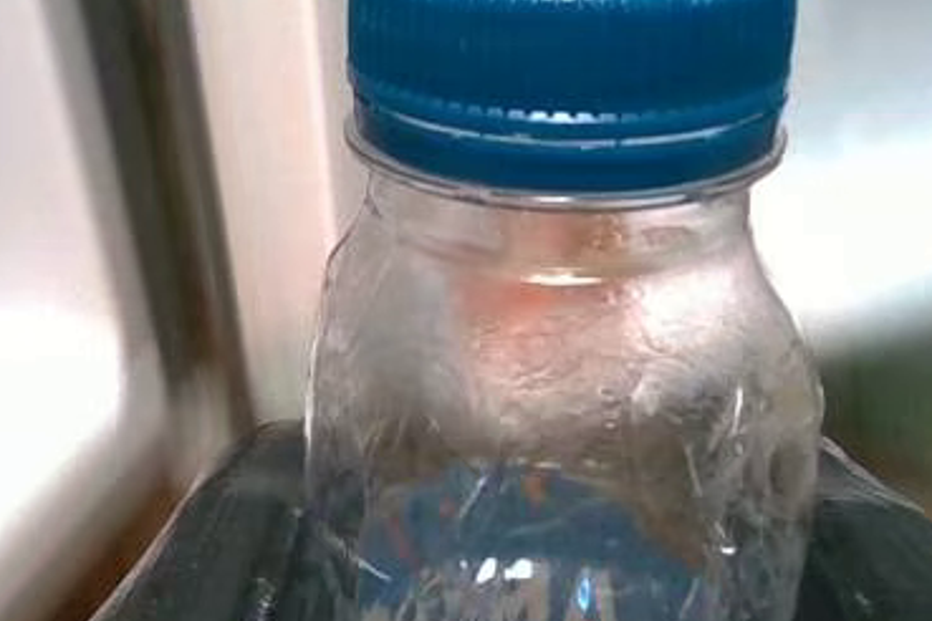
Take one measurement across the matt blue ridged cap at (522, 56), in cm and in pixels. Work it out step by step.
True size ≈ 2.7 cm
Edge pixels: (349, 56), (789, 56)
Apparent size = 789 − 349 = 440 px
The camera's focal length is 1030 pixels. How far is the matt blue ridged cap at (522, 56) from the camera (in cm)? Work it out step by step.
Distance from the camera = focal length × true size / apparent size = 1030 × 2.7 / 440 = 6.3 cm
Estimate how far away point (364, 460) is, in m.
0.07
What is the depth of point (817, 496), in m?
0.07
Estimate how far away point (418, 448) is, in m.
0.07
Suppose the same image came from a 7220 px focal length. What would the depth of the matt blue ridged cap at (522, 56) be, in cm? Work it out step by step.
Distance from the camera = focal length × true size / apparent size = 7220 × 2.7 / 440 = 44.3 cm
